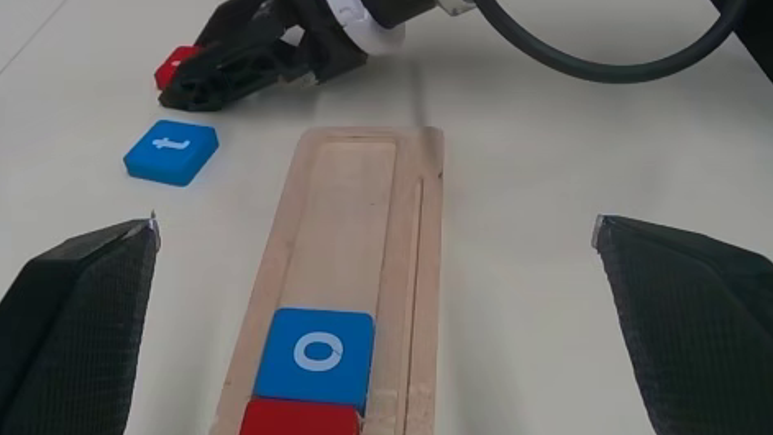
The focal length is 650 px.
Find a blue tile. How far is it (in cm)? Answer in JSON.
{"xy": [317, 352], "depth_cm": 20.4}
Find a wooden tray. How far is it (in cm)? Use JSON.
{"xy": [353, 240], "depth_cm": 25.1}
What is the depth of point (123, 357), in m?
0.087
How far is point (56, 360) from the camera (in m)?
0.067
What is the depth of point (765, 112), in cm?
29.0
